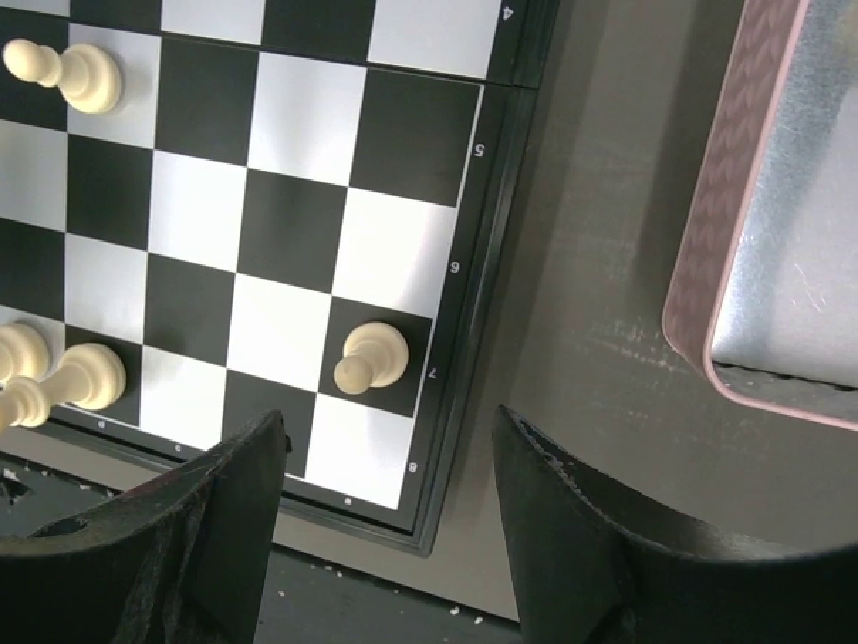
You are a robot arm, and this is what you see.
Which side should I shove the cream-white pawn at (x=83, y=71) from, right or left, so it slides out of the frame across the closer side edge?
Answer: Right
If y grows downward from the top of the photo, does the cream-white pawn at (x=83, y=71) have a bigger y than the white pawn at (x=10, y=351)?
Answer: No
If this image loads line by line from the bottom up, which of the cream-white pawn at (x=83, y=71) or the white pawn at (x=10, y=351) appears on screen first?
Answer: The white pawn
